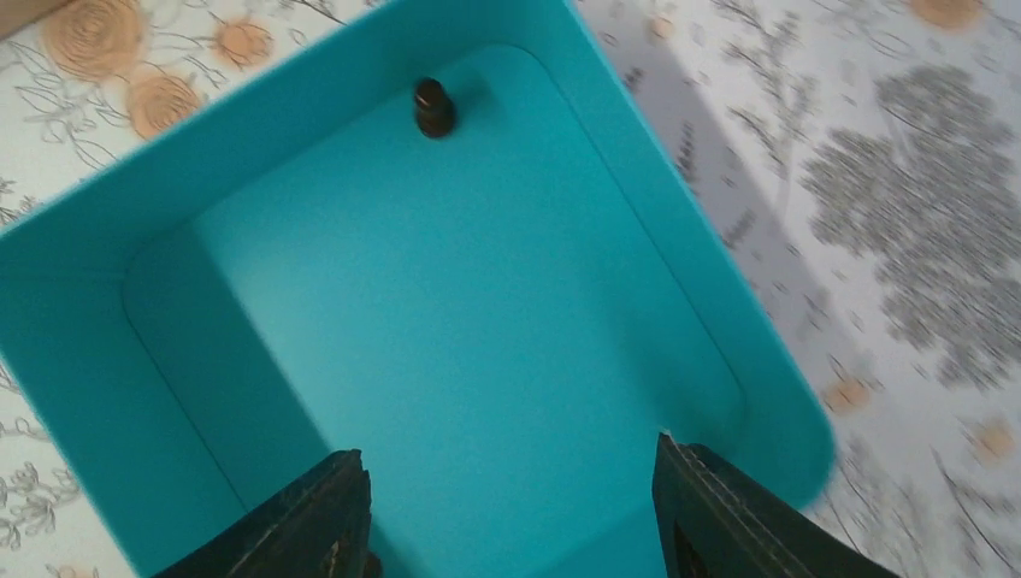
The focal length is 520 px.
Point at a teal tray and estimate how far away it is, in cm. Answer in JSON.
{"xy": [324, 282], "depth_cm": 19.6}
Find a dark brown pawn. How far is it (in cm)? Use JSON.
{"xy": [434, 105], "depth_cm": 17.5}
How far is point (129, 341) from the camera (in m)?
0.187
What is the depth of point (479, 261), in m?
0.198
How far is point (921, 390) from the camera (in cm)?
20.4
